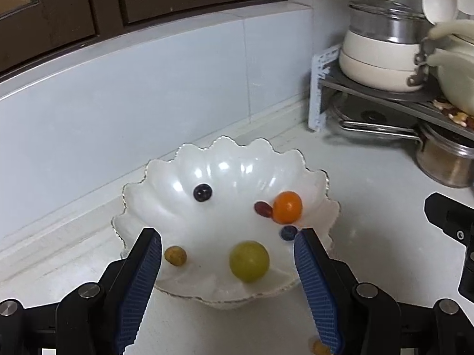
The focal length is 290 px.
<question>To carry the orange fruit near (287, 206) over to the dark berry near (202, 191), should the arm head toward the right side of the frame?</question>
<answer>no</answer>
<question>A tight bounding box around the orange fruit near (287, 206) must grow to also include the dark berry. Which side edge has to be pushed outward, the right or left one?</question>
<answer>left</answer>
